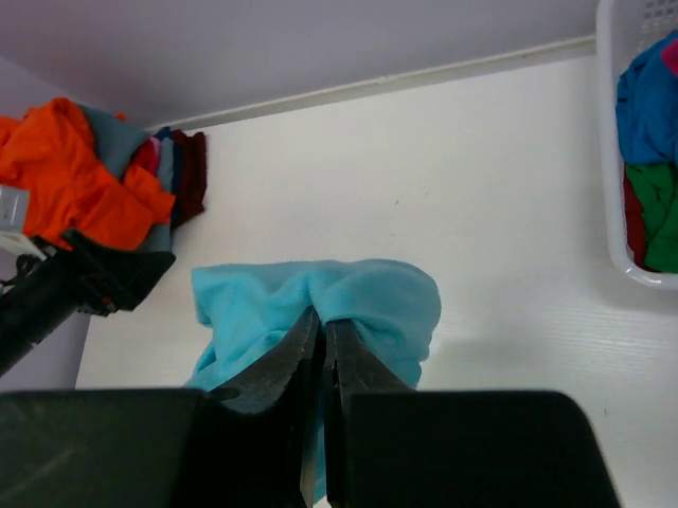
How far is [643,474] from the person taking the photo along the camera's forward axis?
416 millimetres

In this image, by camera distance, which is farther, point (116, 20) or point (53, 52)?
point (53, 52)

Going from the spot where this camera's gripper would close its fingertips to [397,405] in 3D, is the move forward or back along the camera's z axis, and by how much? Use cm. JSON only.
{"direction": "back", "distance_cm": 11.6}

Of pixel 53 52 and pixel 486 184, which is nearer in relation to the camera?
pixel 486 184

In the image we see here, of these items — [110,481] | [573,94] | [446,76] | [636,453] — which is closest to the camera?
[110,481]

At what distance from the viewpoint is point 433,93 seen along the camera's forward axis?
2.016ft

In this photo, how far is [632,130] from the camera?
1.354ft

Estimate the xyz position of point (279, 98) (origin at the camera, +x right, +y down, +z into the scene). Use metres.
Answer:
(-0.113, -0.288, 0.759)

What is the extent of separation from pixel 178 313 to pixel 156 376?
0.115 m

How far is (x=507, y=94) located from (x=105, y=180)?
616mm

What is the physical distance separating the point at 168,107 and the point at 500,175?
66.2 centimetres

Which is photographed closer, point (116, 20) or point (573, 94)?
point (573, 94)

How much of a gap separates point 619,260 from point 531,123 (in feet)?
0.796

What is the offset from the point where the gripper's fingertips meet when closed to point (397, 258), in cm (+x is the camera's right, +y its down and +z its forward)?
(8.4, -1.7, 43.3)

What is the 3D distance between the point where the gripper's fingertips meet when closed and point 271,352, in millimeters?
53

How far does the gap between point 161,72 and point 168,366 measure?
20.25 inches

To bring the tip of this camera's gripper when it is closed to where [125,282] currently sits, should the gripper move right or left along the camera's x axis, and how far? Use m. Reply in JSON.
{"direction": "left", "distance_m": 0.214}

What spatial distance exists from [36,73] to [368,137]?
63.8 centimetres

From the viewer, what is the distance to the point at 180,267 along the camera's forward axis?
0.763 meters

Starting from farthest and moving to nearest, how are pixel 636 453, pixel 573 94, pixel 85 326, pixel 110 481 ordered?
pixel 85 326 → pixel 573 94 → pixel 636 453 → pixel 110 481

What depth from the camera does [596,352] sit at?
455mm

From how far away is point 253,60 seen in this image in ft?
2.201

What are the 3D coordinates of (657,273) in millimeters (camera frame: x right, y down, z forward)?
(279, 14, 365)

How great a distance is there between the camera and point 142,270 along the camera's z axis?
1.442ft

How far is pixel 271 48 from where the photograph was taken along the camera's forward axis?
0.635 metres

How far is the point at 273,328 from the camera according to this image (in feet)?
0.474

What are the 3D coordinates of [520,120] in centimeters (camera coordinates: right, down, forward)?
(23.7, -18.1, 55.0)
